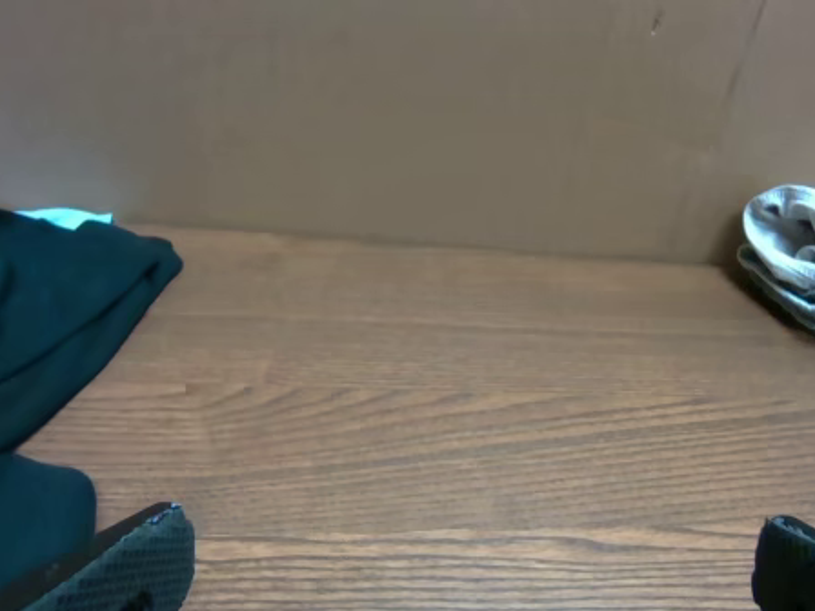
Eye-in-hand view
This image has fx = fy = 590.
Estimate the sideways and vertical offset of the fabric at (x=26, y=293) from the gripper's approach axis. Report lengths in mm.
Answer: left: 305 millimeters, then down: 80 millimeters
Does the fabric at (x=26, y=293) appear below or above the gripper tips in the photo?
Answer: above
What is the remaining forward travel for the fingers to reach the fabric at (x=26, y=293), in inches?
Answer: approx. 11.5 inches
